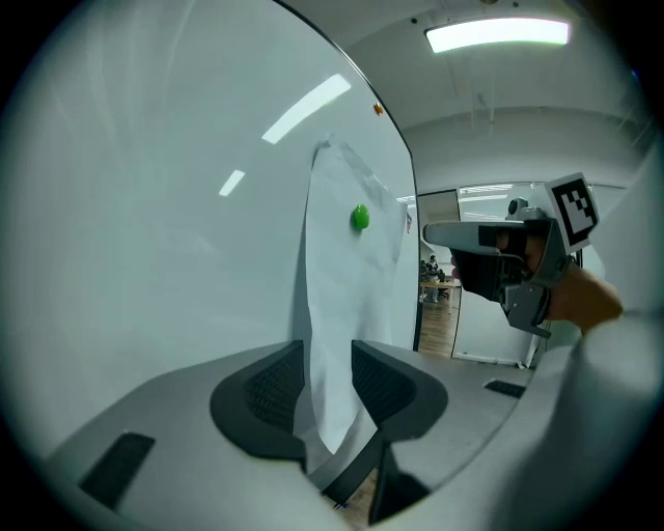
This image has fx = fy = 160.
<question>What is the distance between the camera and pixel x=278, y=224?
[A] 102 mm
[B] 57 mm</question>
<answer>A</answer>
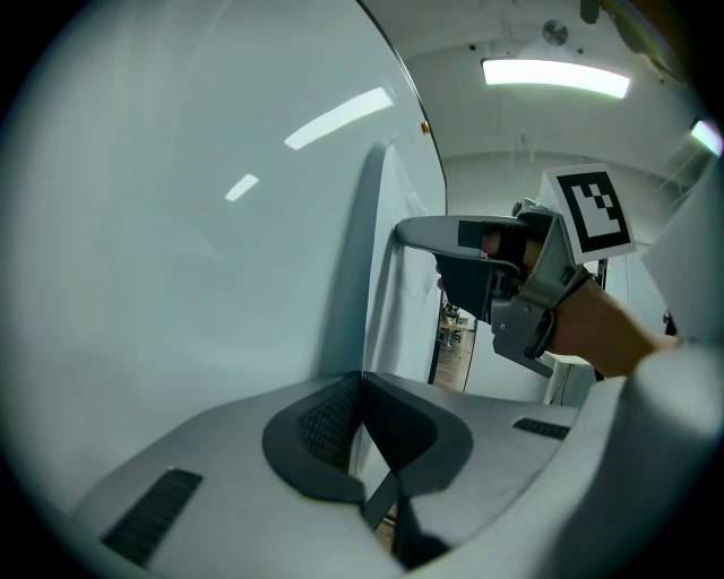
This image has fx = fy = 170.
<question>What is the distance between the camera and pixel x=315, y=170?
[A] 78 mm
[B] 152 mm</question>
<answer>A</answer>
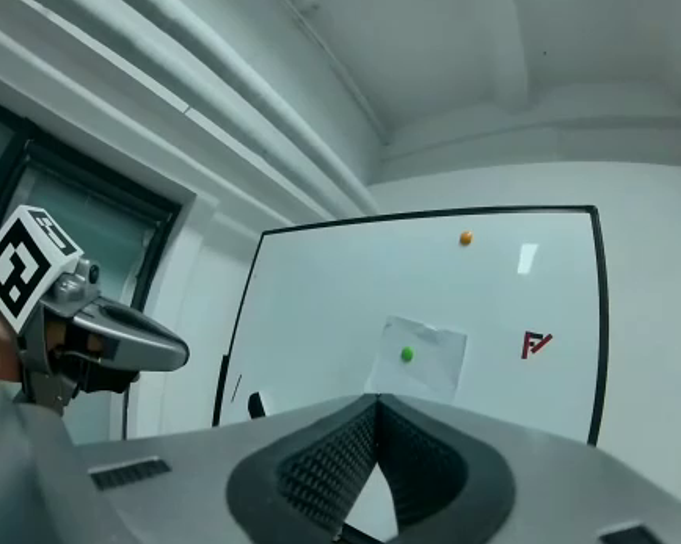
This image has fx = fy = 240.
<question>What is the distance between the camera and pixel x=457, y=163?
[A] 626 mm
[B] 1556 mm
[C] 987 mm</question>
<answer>B</answer>
